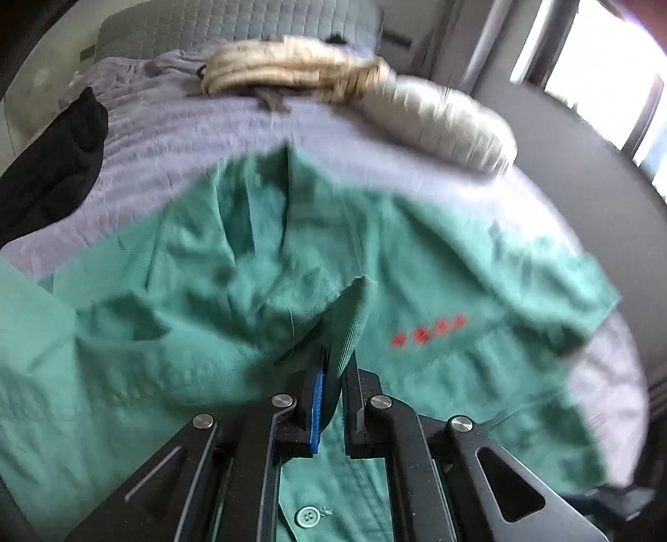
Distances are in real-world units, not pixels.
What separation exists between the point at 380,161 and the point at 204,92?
0.499m

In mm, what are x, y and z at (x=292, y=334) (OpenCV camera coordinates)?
(-27, 34, 167)

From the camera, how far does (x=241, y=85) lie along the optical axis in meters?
0.452

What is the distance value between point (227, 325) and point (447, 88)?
1.519 metres

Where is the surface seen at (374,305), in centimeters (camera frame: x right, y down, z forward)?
(3.2, 1.8, 20.2)

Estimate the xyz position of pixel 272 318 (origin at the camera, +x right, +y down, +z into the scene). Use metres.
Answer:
(-0.042, 0.025, 0.171)

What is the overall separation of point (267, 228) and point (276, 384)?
0.135 meters

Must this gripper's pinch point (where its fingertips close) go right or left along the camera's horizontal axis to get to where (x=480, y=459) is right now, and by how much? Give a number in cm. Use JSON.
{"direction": "right", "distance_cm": 3.9}

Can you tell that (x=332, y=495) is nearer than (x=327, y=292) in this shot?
Yes

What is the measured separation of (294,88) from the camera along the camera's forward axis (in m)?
0.509

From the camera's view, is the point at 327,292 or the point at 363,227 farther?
the point at 363,227

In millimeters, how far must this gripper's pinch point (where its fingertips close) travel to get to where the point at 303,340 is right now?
39

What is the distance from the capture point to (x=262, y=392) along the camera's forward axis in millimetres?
144

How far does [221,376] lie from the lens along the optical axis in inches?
5.71

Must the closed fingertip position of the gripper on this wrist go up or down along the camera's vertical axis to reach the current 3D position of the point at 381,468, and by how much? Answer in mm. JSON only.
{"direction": "down", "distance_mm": 84}

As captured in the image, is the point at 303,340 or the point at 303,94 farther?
the point at 303,94

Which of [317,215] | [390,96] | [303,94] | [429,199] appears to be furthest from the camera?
[303,94]

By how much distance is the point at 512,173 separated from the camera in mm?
537

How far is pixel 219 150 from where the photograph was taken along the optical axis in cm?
30.3

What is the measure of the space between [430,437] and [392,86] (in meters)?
0.603

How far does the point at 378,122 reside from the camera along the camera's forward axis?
46.3 cm

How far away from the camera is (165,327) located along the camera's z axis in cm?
15.1

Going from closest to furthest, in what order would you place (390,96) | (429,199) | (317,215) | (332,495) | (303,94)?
1. (332,495)
2. (317,215)
3. (429,199)
4. (390,96)
5. (303,94)

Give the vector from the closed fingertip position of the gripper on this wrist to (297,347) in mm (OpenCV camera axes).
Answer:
(-23, 8, 32)

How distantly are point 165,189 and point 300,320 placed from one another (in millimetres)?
226

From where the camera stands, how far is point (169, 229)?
19.2 centimetres

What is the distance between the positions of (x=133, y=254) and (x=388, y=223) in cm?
24.8
